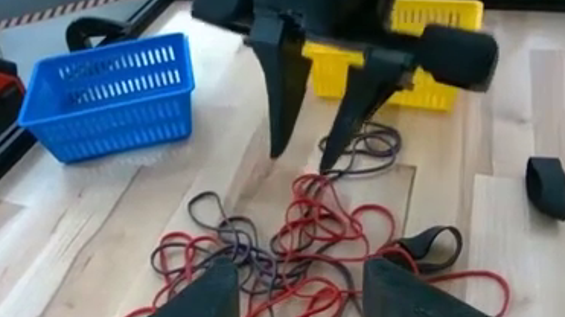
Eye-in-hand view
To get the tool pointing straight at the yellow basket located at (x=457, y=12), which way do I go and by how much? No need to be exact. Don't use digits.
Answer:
Right: one hundred seventy-nine millimetres, then up: fifty-six millimetres
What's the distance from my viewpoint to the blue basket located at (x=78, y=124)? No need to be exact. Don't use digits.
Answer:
Four hundred sixteen millimetres
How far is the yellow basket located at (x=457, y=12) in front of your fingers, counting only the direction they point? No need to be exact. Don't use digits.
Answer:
Four hundred millimetres
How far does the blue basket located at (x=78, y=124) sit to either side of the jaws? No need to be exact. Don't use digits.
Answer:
Left: one hundred sixty-two millimetres
